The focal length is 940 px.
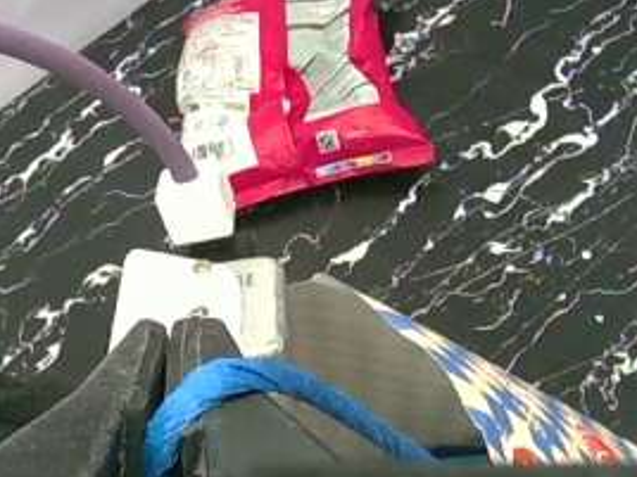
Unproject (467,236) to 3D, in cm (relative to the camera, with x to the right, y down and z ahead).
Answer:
(10.0, -0.2, 65.5)

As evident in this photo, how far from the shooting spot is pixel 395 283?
2.111ft

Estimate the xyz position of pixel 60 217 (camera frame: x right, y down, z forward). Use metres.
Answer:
(-0.211, -0.018, 0.749)

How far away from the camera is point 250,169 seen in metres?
0.69

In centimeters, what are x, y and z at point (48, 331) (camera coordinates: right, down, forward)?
(-20.1, 6.9, 68.1)

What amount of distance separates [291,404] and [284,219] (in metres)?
0.59

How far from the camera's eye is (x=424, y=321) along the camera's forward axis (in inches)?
24.44

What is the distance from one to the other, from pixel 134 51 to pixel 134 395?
0.79 meters

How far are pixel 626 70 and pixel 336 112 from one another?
0.22 metres

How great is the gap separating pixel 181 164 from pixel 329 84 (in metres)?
0.47

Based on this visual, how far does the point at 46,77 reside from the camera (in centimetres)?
86.4

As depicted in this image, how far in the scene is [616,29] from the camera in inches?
29.23

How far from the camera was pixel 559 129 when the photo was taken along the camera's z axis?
694 millimetres

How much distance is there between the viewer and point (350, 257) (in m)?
0.66

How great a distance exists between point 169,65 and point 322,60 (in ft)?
0.57

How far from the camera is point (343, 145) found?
679mm

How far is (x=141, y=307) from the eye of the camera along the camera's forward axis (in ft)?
0.78

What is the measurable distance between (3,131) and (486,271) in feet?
1.50
